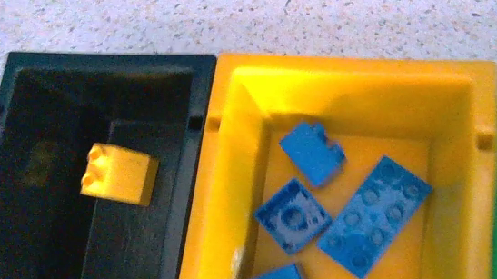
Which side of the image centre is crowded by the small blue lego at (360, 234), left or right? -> right
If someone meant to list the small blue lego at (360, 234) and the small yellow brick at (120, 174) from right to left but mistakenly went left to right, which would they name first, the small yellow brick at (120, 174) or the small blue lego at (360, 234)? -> the small yellow brick
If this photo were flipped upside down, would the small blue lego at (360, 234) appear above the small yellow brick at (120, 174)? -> yes
